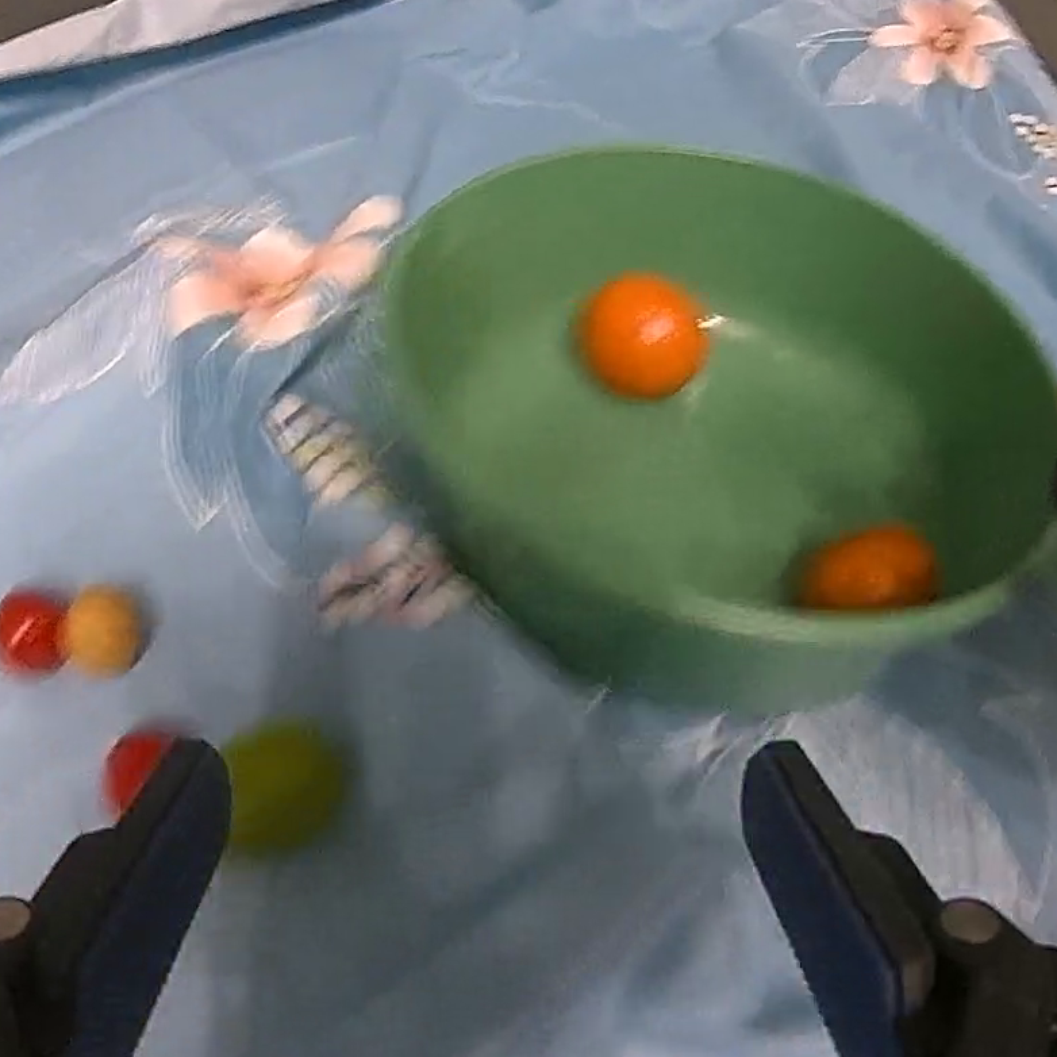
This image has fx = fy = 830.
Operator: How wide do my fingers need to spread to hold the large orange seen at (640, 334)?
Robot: 4.6 cm
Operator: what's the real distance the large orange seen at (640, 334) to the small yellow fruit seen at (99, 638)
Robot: 20.0 cm
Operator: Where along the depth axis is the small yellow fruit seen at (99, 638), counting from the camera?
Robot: 21.6 cm
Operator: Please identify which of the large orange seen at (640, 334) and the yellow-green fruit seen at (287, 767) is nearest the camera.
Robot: the yellow-green fruit
